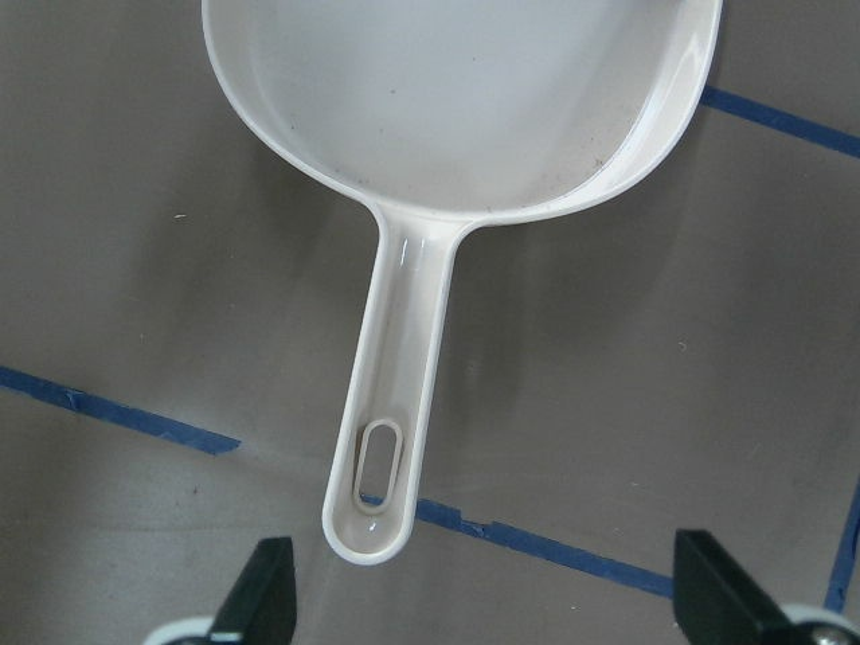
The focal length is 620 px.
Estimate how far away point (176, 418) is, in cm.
30.1
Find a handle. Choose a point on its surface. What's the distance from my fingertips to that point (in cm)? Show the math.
Where the fingertips would meet: at (478, 547), depth: about 16.0 cm
Handle: at (366, 523), depth: about 22.0 cm
Ahead = object depth - fingertip depth = 22.0 - 16.0 = 6.0 cm
Right of the fingertips: about -3.5 cm
Down from the fingertips: about 1.3 cm
Total distance = sqrt(ahead^2 + right^2 + down^2) = sqrt(6.0^2 + (-3.5)^2 + 1.3^2) = 7.1 cm
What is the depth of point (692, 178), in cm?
31.1
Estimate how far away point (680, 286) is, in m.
0.310
